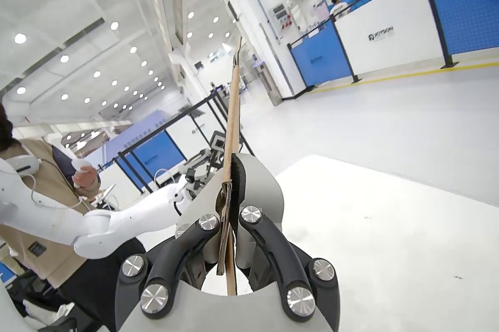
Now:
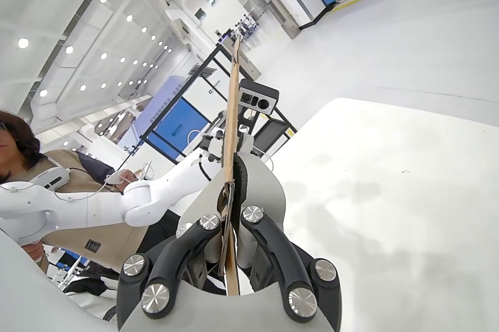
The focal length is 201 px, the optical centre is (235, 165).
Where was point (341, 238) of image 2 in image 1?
hidden
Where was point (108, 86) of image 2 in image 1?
[91, 102]
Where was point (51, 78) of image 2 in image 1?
[35, 79]
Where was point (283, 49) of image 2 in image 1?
[266, 111]
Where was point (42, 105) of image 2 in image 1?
[15, 102]
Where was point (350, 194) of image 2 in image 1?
[320, 234]
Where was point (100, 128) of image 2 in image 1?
[68, 140]
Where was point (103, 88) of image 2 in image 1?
[85, 103]
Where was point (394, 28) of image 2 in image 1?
[359, 114]
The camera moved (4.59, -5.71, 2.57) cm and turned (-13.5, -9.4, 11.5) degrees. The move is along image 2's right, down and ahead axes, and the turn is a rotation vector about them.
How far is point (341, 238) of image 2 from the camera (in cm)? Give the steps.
Match in image 1: hidden, so can't triangulate
Estimated depth: about 36.3 cm
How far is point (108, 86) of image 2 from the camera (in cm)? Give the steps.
Match in image 1: (91, 102)
Lens distortion: small
Without the rotation = (91, 102) rotated by (13.5, 9.4, -11.5) degrees = (113, 83)
Shift in x = 113 - 108 = 5 px, too small to triangulate
Estimated depth: about 495.7 cm
